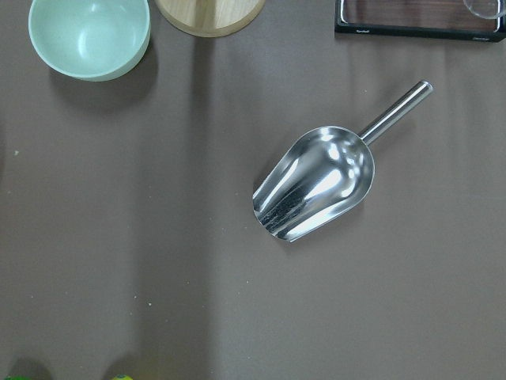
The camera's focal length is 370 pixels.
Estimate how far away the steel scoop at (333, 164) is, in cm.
41.5
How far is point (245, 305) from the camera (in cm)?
43.0
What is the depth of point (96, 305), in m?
0.430
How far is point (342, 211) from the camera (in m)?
0.411
